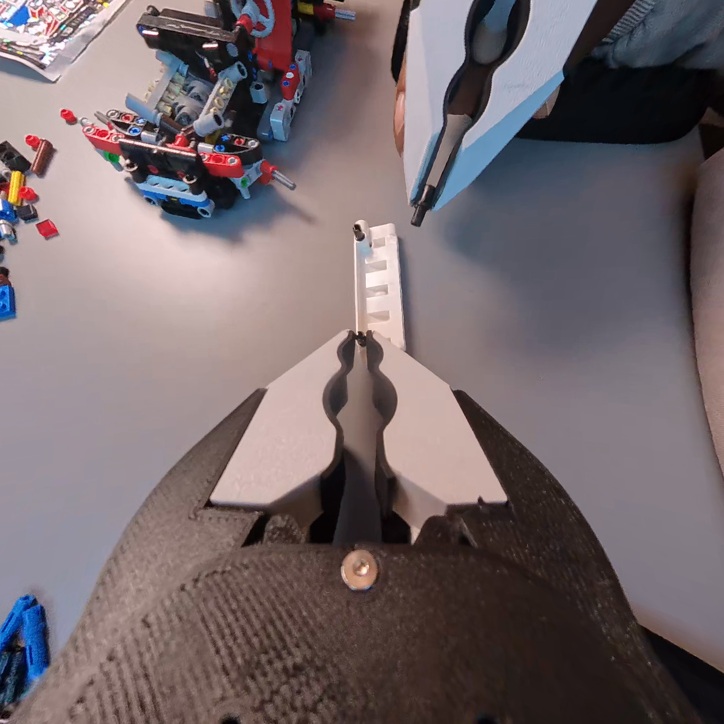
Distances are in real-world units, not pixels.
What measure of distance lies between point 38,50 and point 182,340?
243mm

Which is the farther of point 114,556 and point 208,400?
point 208,400

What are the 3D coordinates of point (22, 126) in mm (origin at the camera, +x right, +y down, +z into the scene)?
(-222, -154, 199)

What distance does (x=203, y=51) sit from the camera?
16.2 cm

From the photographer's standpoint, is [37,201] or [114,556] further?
[37,201]

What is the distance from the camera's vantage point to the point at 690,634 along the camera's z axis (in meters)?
0.136

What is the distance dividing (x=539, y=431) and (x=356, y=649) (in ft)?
0.495

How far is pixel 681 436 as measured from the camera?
16.3 centimetres

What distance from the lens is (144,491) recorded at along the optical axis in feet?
0.463

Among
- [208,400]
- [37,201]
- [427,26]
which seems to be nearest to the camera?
[427,26]

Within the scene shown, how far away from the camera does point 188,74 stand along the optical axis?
6.98 inches

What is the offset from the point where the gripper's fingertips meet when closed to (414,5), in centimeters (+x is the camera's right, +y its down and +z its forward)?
(1.9, -11.7, -4.0)

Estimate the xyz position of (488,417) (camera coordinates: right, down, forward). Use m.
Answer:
(0.036, 0.016, 0.086)

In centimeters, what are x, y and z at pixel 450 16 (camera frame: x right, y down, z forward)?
(3.2, -12.7, 11.2)

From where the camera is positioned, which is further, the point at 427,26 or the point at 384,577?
the point at 427,26

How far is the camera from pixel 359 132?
0.215 m

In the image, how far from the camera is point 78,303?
0.166m

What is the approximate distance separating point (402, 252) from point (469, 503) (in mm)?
158

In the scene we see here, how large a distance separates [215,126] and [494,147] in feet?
0.464

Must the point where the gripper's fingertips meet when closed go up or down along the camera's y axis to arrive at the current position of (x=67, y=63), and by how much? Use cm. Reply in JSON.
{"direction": "up", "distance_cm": 19.8}

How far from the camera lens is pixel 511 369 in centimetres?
16.9

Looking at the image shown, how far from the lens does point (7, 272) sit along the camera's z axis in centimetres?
16.8

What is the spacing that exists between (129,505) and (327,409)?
120mm

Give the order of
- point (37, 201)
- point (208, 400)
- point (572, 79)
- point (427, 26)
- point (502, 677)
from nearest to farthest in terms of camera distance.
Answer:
point (502, 677) < point (427, 26) < point (208, 400) < point (37, 201) < point (572, 79)

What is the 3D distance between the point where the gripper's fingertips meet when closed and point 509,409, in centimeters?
8.9

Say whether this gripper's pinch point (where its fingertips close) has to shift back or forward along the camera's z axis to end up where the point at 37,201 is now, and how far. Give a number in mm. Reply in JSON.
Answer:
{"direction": "forward", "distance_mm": 30}

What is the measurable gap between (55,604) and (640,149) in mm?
433
